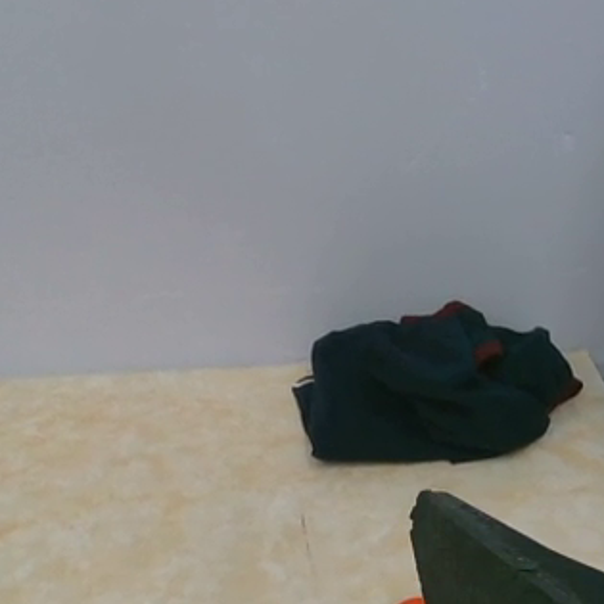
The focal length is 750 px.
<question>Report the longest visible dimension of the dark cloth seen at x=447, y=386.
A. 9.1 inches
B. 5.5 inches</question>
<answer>A</answer>
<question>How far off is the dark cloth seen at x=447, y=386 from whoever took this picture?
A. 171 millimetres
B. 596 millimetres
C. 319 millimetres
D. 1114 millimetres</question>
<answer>B</answer>
